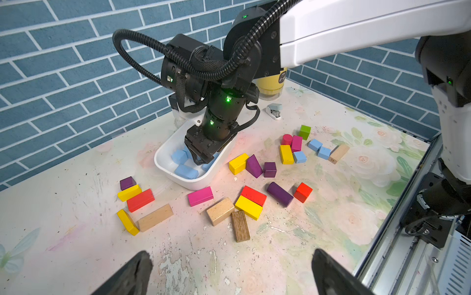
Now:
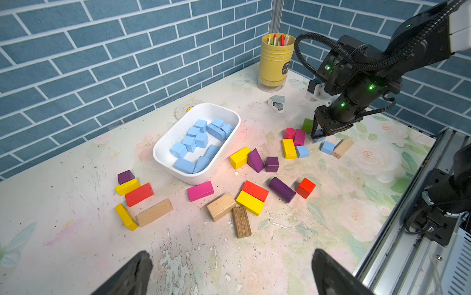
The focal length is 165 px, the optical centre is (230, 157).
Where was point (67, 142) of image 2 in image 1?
[72, 150]
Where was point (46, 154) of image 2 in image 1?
[51, 162]
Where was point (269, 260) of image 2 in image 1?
[268, 264]
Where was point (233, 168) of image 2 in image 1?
[232, 173]
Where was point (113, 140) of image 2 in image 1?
[115, 148]
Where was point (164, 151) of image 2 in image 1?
[165, 158]
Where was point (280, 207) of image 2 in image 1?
[278, 211]
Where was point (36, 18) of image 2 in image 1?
[47, 35]
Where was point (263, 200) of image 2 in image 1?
[261, 204]
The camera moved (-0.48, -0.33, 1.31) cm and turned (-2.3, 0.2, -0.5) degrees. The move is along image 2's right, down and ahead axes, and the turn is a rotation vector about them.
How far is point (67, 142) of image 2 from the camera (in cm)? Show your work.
Match in image 1: (72, 150)
Lens distortion: small
Without the rotation = (72, 150) rotated by (2.3, -0.2, 0.5) degrees = (71, 142)
Disparity in x = 71 − 67 = 4 px, too small to triangulate
Depth ≈ 50.6 cm
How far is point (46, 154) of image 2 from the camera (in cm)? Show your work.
Match in image 1: (51, 162)
Lens distortion: small
Without the rotation = (51, 162) rotated by (2.3, -0.2, 0.5) degrees = (50, 154)
Disparity in x = 50 − 46 = 4 px, too small to triangulate
Depth ≈ 48.5 cm
